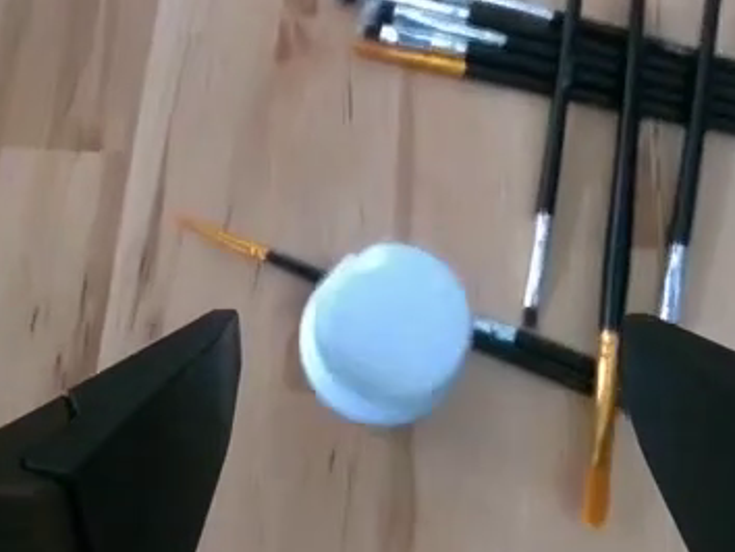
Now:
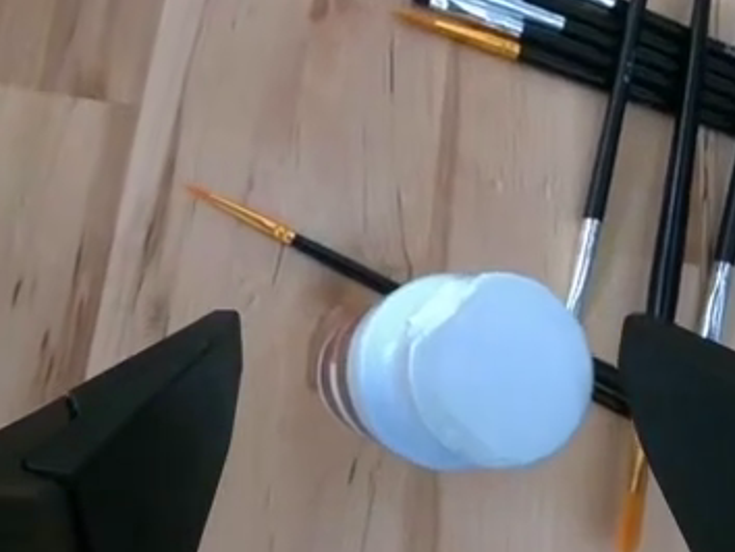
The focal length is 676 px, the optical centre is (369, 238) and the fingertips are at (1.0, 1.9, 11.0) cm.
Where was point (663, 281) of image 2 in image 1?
[613, 264]
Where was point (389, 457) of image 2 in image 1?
[365, 443]
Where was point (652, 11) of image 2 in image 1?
[589, 18]
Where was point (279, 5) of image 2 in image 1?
[247, 53]
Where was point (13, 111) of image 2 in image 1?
[26, 168]
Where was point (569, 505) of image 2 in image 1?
[540, 480]
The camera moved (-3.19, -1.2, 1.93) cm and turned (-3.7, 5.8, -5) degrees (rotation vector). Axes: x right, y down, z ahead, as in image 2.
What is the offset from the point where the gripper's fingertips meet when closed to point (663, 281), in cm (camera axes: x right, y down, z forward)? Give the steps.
In image 1: (613, 264)
Lens distortion: small
Without the rotation = (613, 264) rotated by (3.7, -5.8, 5) degrees = (537, 238)
Disparity in x = 537 − 663 = -126 px
Pixels from centre = 537 − 369 = 168 px
Depth = (focal length × move right − pixels from centre × move ahead) / disparity = (676 × (-3.19) − 168 × 1.93) / (-126) = (-2156.44 − 324.24) / (-126) = -2480.68 / (-126) = 19.7 cm
Right of the camera = (x − centre x) × depth / focal length = (663 − 369) × 19.7 / 676 = 8.6 cm
Down from the camera = (y − centre y) × depth / focal length = (281 − 238) × 19.7 / 676 = 1.3 cm
From the fingertips = (right, down, depth) − fingertips = (8.6, 1.3, 19.7) − (1.0, 1.9, 11.0) = (7.6, -0.6, 8.7) cm
If I closed now, would that point be between the fingertips? no
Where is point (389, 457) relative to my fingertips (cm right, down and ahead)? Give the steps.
In image 1: (365, 443)
Lens distortion: small
Without the rotation = (365, 443) rotated by (3.7, -5.8, 5) degrees = (281, 393)
Disparity in x = 281 − 389 = -108 px
Pixels from centre = 281 − 369 = -88 px
Depth = (focal length × move right − pixels from centre × move ahead) / disparity = (676 × (-3.19) − (-88) × 1.93) / (-108) = (-2156.44 − (-169.84)) / (-108) = -1986.6 / (-108) = 18.4 cm
Right of the camera = (x − centre x) × depth / focal length = (389 − 369) × 18.4 / 676 = 0.5 cm
Down from the camera = (y − centre y) × depth / focal length = (457 − 238) × 18.4 / 676 = 6.0 cm
From the fingertips = (right, down, depth) − fingertips = (0.5, 6.0, 18.4) − (1.0, 1.9, 11.0) = (-0.5, 4.1, 7.4) cm
If I closed now, would that point be between the fingertips? no
